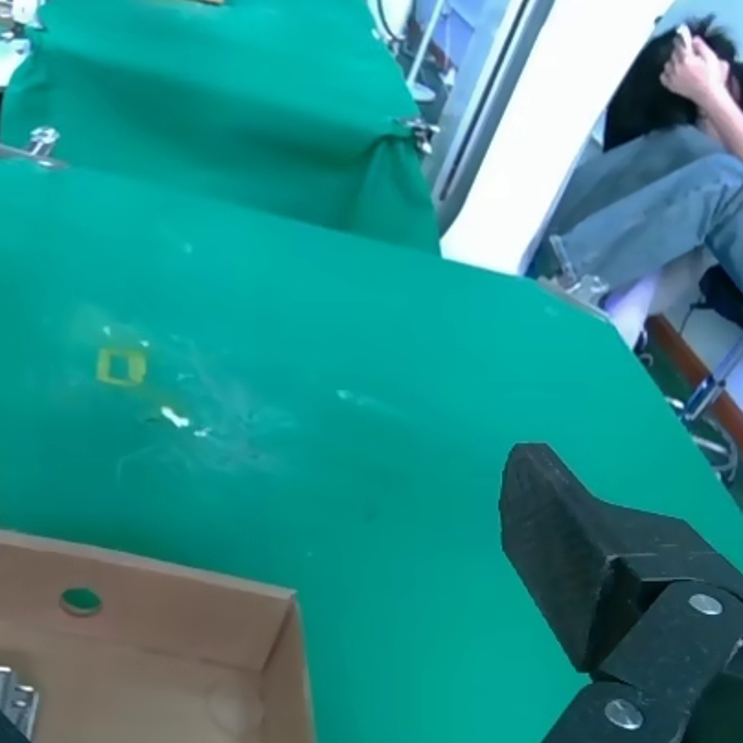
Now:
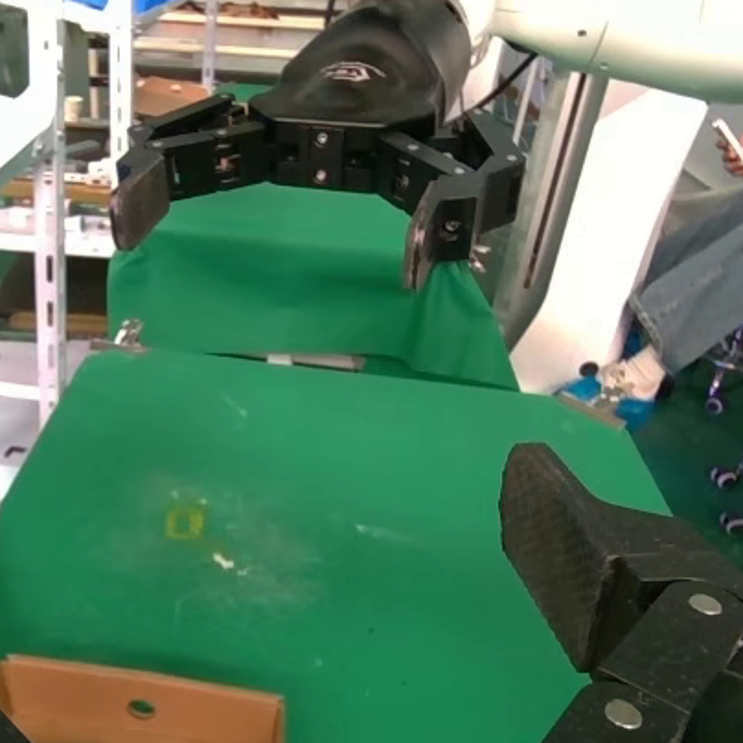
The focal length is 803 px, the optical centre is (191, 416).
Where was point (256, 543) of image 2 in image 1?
[215, 399]
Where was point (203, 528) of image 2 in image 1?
[146, 375]
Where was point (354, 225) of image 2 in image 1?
[294, 84]
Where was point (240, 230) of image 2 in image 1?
[167, 67]
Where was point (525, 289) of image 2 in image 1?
[439, 201]
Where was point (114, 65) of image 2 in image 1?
out of view
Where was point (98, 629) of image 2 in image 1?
[7, 490]
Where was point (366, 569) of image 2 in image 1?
[355, 442]
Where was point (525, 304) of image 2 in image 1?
[437, 217]
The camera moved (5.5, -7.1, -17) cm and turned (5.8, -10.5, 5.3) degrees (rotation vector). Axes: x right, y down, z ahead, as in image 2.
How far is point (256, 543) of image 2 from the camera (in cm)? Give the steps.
Match in image 1: (215, 399)
Lens distortion: small
With the camera's turn undone = (215, 399) rotated by (-5.8, 10.5, -5.3) degrees = (367, 472)
Disparity in x = 367 - 256 = 111 px
Pixels from centre = 367 - 191 = 176 px
Depth = (focal length × move right - pixels from centre × move ahead) / disparity = (803 × 5.5 - 176 × (-17)) / 111 = (4416.5 - (-2992)) / 111 = 7408.5 / 111 = 66.7 cm
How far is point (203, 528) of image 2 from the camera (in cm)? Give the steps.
Match in image 1: (146, 375)
Lens distortion: small
With the camera's turn undone = (146, 375) rotated by (-5.8, 10.5, -5.3) degrees = (294, 454)
Disparity in x = 294 - 203 = 91 px
Pixels from centre = 294 - 191 = 103 px
Depth = (focal length × move right - pixels from centre × move ahead) / disparity = (803 × 5.5 - 103 × (-17)) / 91 = (4416.5 - (-1751)) / 91 = 6167.5 / 91 = 67.8 cm
